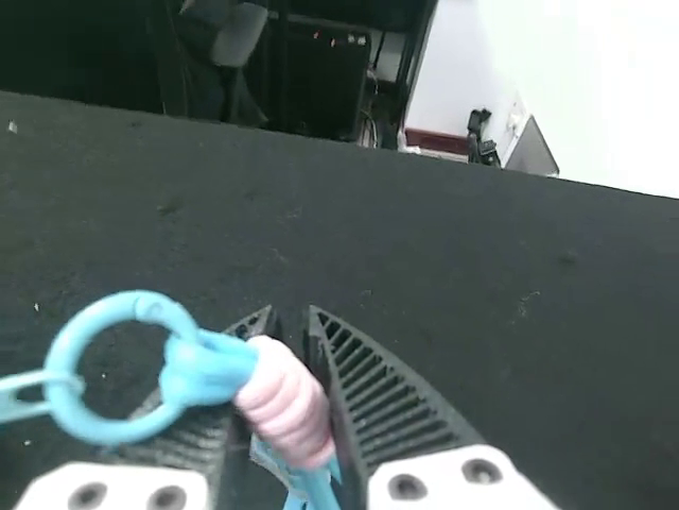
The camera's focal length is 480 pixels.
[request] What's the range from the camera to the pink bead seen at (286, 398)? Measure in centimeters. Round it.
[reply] Roughly 10 centimeters from the viewpoint.
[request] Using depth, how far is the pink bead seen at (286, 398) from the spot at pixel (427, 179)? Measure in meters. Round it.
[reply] Roughly 0.30 meters in a straight line.
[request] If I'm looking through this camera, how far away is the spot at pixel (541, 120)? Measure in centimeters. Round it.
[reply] About 126 centimeters from the camera.
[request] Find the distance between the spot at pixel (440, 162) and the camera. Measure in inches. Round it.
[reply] Depth: 15 inches.
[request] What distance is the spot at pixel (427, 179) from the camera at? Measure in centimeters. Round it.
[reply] Roughly 37 centimeters from the viewpoint.
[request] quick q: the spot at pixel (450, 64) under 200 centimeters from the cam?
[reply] yes
